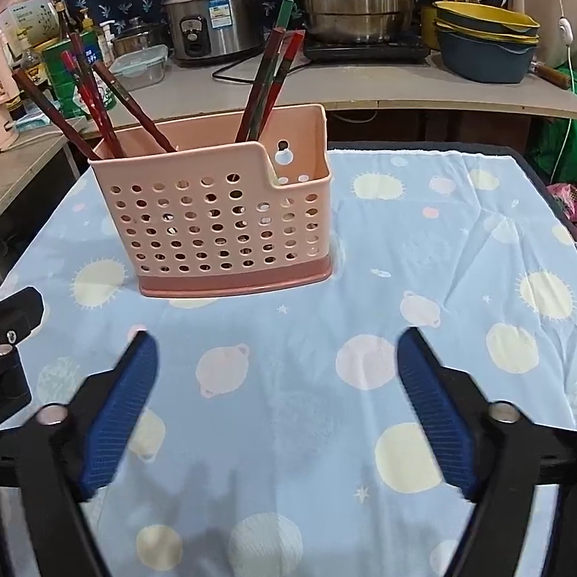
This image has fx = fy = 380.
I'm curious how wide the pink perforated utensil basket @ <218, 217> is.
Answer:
I'd put it at 17.8 cm.
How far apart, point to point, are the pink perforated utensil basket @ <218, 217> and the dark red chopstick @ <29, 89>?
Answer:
I get 17.2 cm.
